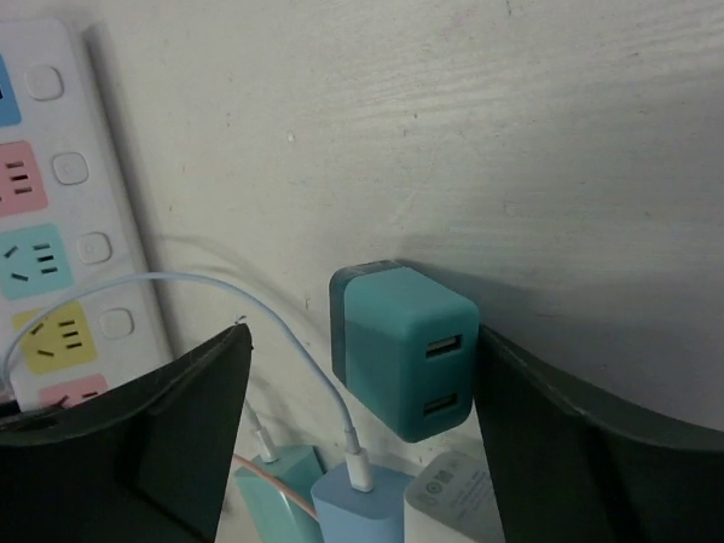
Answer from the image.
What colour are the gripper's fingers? Black
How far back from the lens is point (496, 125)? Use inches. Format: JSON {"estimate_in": 5.2}
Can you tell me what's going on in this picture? Two dark gripper fingers are on either side of a teal USB charger on a pale surface, with a power strip with colourful sockets at the left and more chargers and cables near the bottom.
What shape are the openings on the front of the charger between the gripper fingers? Thin rectangles
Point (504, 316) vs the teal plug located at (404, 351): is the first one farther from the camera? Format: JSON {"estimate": true}
